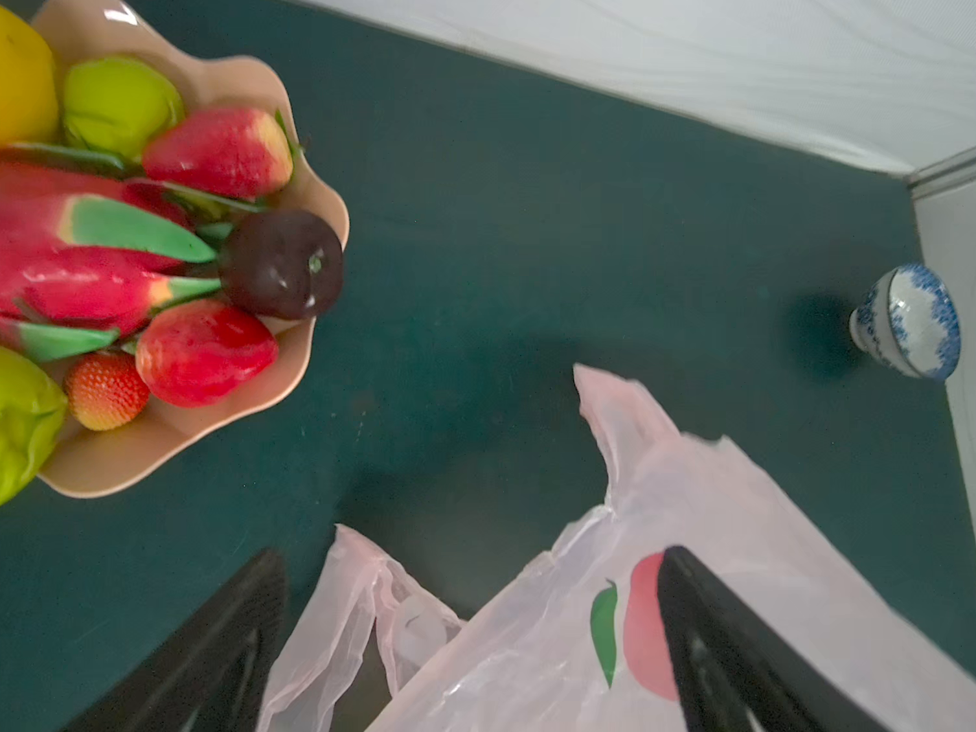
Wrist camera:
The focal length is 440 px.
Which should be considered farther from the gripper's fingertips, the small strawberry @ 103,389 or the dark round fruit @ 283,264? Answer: small strawberry
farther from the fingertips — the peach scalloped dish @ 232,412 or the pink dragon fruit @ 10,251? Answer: pink dragon fruit
